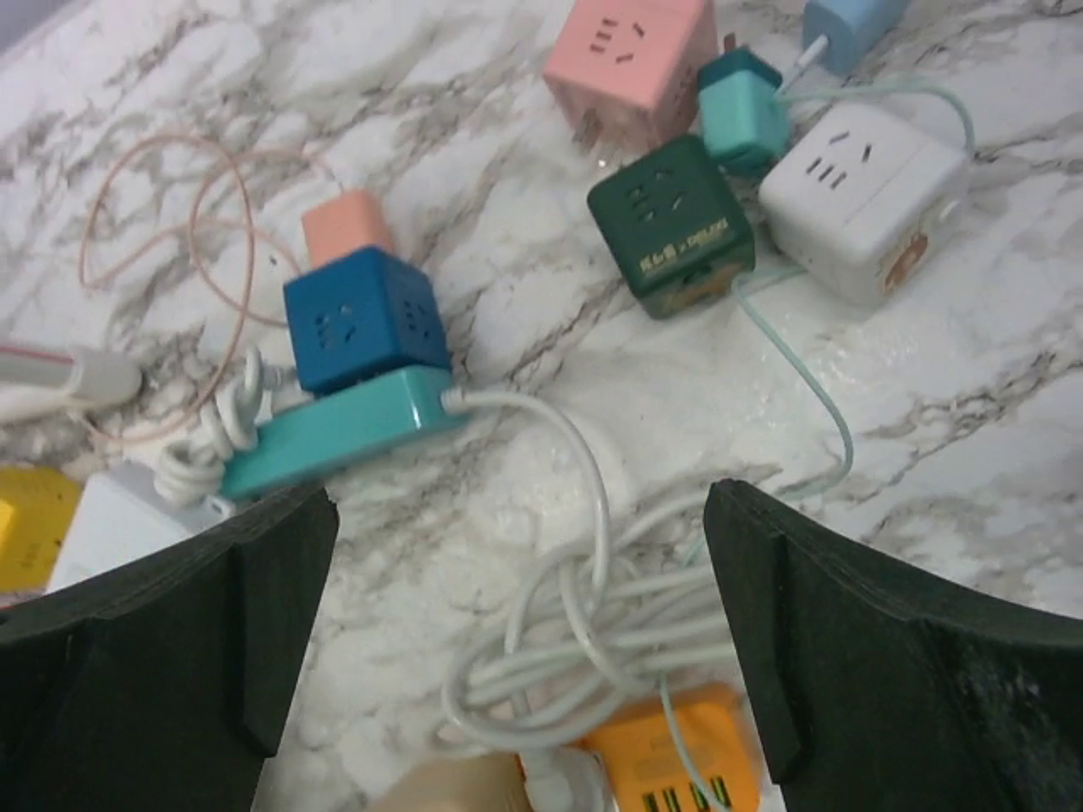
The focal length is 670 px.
Q1. so where's the plug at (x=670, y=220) relative to the camera? x, y, z please, in inches, axes x right, y down, z forward.
A1. (2.1, -3.2, 11.1)

Q2. Hey, could you tell me where the orange power strip sits relative to the gripper camera? Give me x, y, z in inches, with the axes defined as x right, y down, z forward.
A2. (1.5, 5.8, 11.5)

